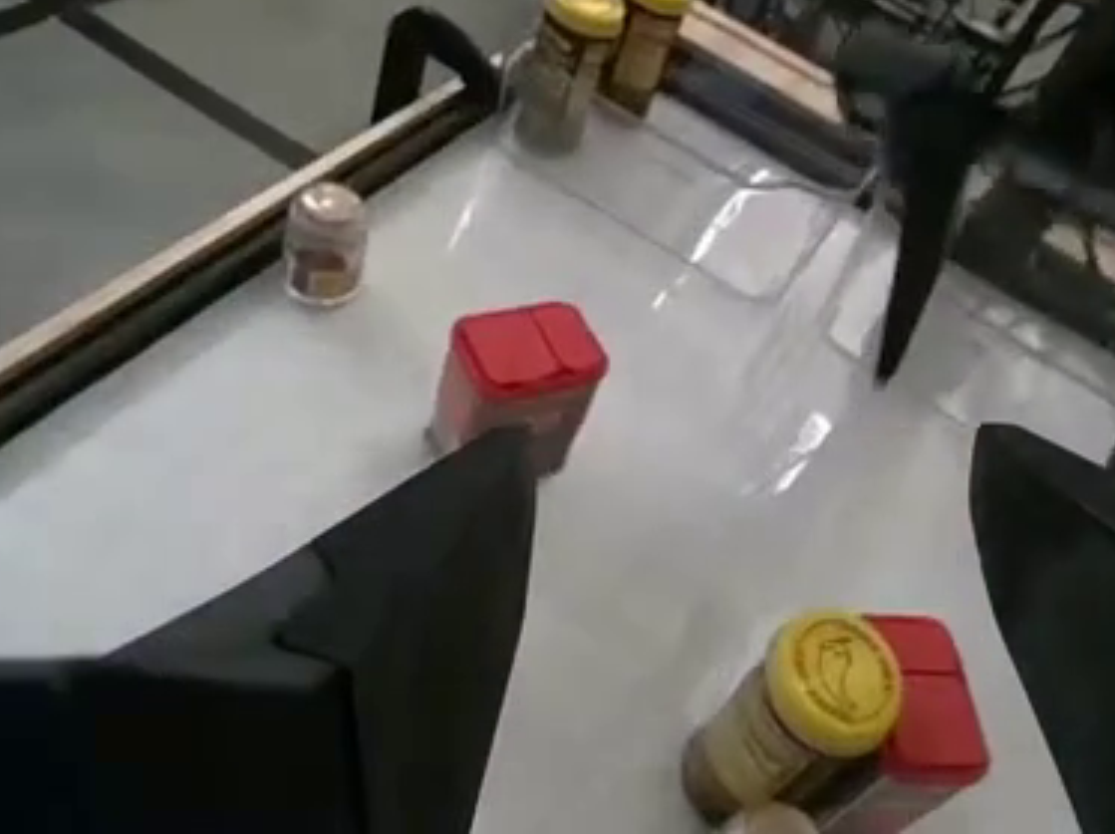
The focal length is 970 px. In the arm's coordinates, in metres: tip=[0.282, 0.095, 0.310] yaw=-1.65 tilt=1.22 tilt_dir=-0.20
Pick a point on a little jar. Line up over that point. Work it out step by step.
Little jar: pixel (324, 234)
Going straight down, the gripper lands: below the image
Error right in the image ≈ -0.119 m
Error up in the image ≈ 0.323 m
Image right, in the arm's axes = (cos(yaw), sin(yaw)) = (cos(-1.65), sin(-1.65)) = (-0.079, -0.997)
Image up, in the arm's axes = (-sin(yaw), cos(yaw)) = (0.997, -0.079)
Move = error right × image right + error up × image up = -0.119 × (-0.079, -0.997) + 0.323 × (0.997, -0.079) = (0.331, 0.093) m
New position = tip + move = (0.282, 0.095) + (0.331, 0.093) = (0.613, 0.188) m
Distance to move = √(0.331² + 0.093²) = 0.344 m
Lined up before the move (within 0.02 m)? 0.344 ≥ 0.02, so no
